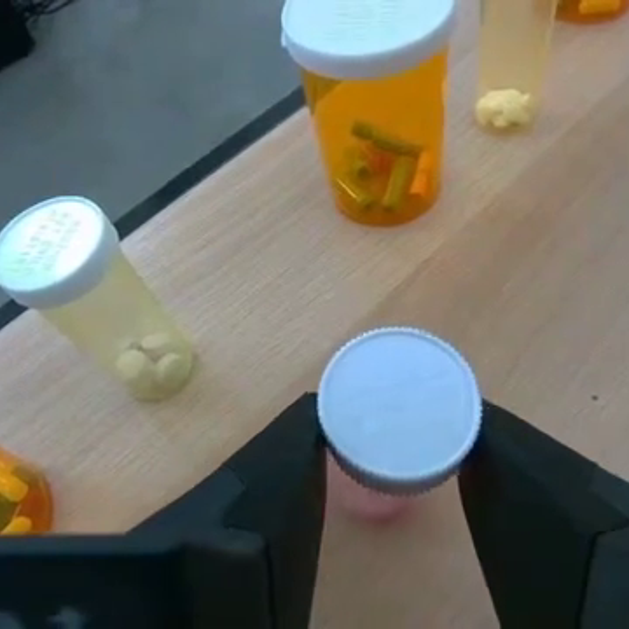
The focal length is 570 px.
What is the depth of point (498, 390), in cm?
15.4
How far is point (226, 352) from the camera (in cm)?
17.3
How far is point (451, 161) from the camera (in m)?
0.20
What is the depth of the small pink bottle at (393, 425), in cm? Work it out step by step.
Real size: about 2.5 cm
Opposite edges: (322, 425), (479, 425)
Size in the image = 479 - 322 = 157 px
Depth = focal length * real size / size in the image = 570 * 2.5 / 157 = 9.1 cm
